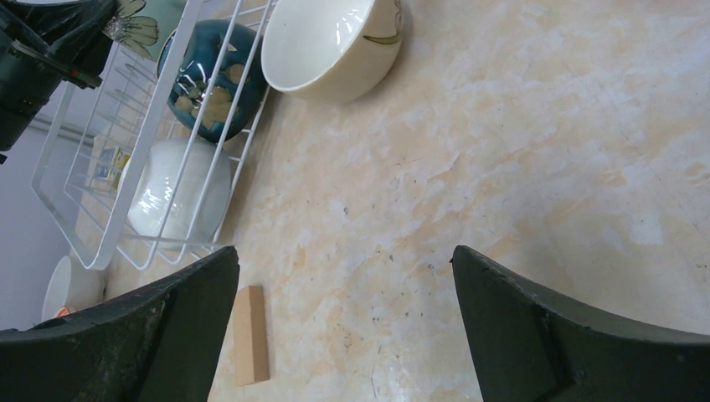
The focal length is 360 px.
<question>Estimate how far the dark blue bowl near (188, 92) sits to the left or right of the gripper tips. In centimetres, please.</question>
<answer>The left/right gap between the gripper fingers and the dark blue bowl near (188, 92) measures 14.5 centimetres left.</answer>
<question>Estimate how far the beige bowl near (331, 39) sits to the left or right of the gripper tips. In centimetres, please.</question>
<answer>The left/right gap between the gripper fingers and the beige bowl near (331, 39) measures 1.5 centimetres left.</answer>
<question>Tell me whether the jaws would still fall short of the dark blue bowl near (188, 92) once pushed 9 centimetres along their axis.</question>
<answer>yes</answer>
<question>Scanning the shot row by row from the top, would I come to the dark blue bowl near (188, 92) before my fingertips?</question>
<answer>Yes.</answer>
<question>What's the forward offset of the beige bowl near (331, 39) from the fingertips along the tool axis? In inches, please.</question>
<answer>The axial distance from the jaws to the beige bowl near (331, 39) is 8.8 inches.</answer>
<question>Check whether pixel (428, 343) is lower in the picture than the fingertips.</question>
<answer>Yes.</answer>
